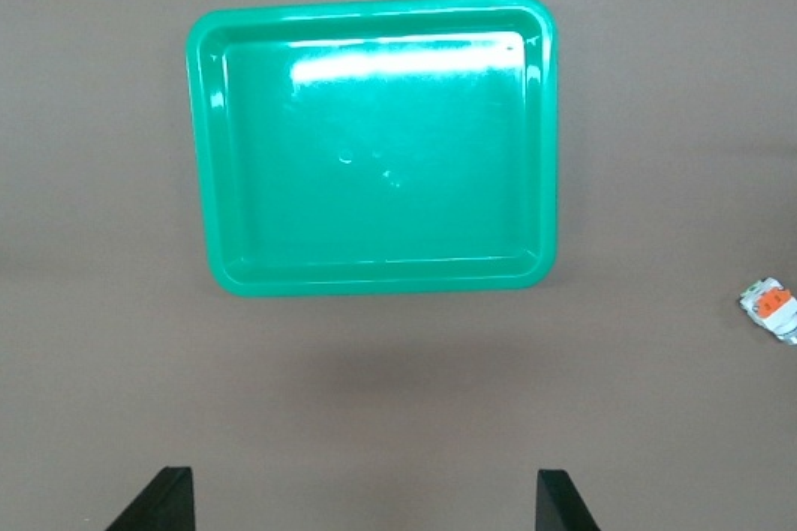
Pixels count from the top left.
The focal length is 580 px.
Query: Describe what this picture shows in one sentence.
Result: An empty green tray lies on a plain brownish-grey surface, with a small white and orange object at the right edge and two dark gripper fingers at the bottom.
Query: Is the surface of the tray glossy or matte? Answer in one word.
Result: Glossy
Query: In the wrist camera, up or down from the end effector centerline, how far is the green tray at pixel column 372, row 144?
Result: up 0.141 m
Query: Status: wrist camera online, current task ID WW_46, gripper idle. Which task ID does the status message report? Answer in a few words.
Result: Task ID WW_46
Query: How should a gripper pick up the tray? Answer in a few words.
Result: Grip it by its raised rim
